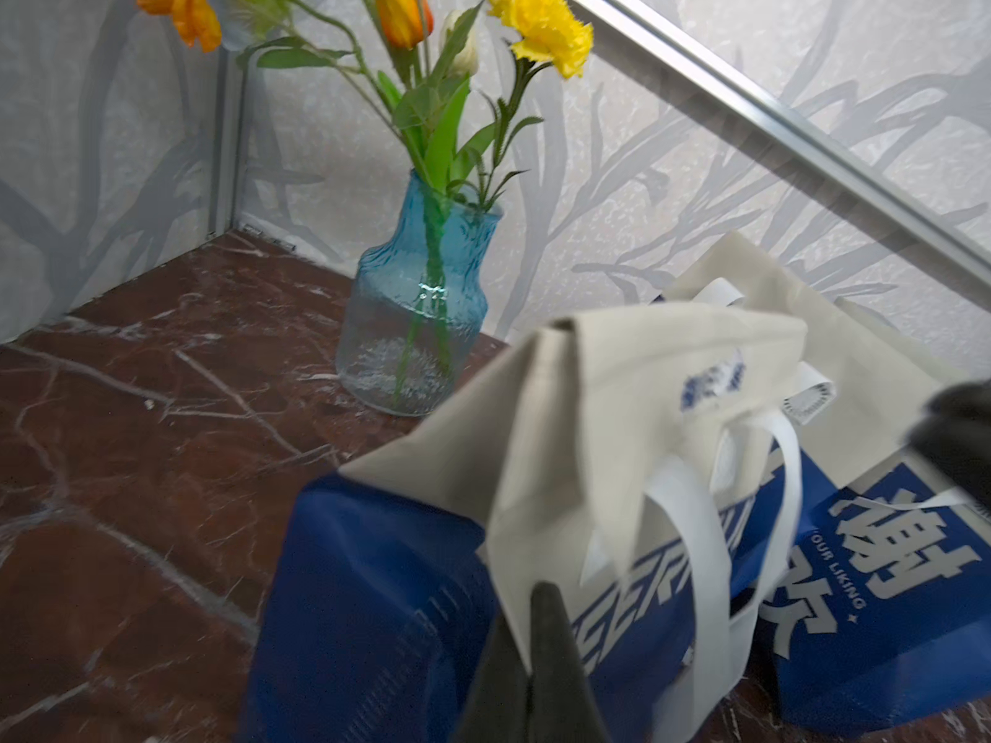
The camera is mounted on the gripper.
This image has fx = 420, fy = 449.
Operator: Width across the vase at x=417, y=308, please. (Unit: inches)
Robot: About 4.6 in.
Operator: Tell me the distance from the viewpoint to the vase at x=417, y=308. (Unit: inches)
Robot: About 14.0 in.
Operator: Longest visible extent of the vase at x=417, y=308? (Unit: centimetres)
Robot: About 19.1 cm.
